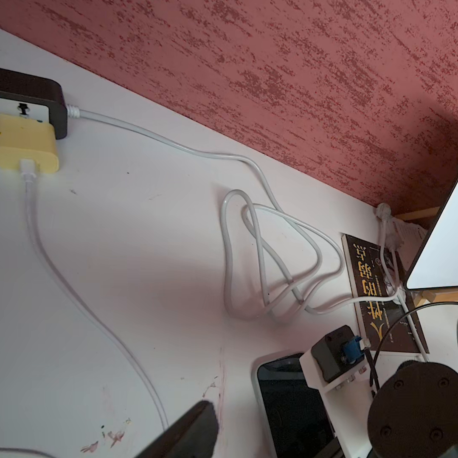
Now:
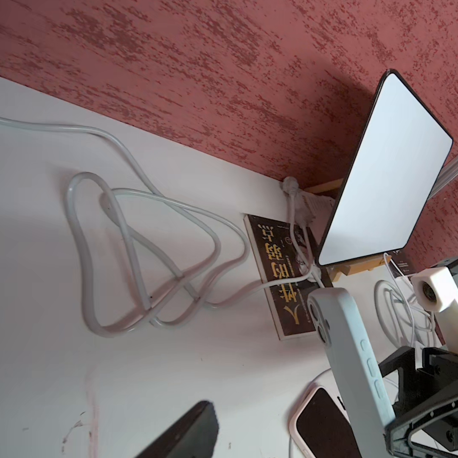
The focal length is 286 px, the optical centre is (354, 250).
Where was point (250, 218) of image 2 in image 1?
[347, 237]
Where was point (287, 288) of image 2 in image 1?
[374, 305]
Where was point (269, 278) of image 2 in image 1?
[359, 293]
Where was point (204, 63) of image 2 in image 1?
[328, 105]
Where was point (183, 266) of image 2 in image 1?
[293, 272]
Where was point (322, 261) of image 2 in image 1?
[409, 286]
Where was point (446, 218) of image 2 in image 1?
out of view
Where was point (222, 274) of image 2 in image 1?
[321, 283]
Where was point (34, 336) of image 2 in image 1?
[193, 309]
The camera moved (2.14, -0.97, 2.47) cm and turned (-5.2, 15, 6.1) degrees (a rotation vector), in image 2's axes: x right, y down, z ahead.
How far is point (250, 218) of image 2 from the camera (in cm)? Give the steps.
Match in image 1: (347, 237)
Lens distortion: small
Without the rotation = (347, 237) rotated by (5.2, -15, -6.1) degrees = (267, 215)
Disparity in x = 267 - 250 = 17 px
Pixels from centre = 267 - 354 = -87 px
Depth = (focal length * move right - pixels from centre * move ahead) / disparity = (286 * 2.14 - (-87) * 2.47) / 17 = (612.04 - (-214.89)) / 17 = 826.93 / 17 = 48.6 cm
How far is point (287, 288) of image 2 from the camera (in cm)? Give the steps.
Match in image 1: (374, 305)
Lens distortion: small
Without the rotation = (374, 305) rotated by (5.2, -15, -6.1) degrees = (303, 281)
Disparity in x = 303 - 287 = 16 px
Pixels from centre = 303 - 354 = -51 px
Depth = (focal length * move right - pixels from centre * move ahead) / disparity = (286 * 2.14 - (-51) * 2.47) / 16 = (612.04 - (-125.97)) / 16 = 738.01 / 16 = 46.1 cm
